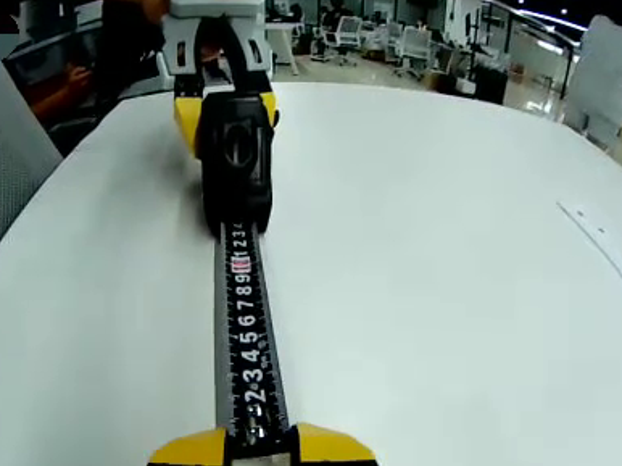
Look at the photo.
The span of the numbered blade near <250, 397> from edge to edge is 2.5 cm.
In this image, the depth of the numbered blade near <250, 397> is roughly 12.8 cm.
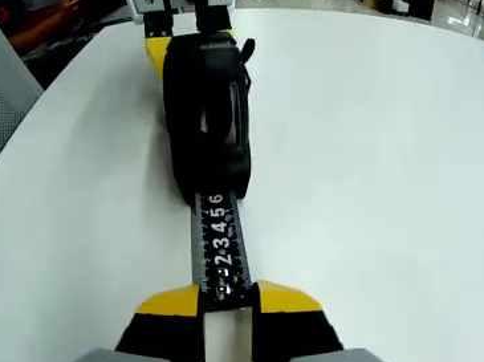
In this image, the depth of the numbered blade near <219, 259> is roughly 12.7 cm.
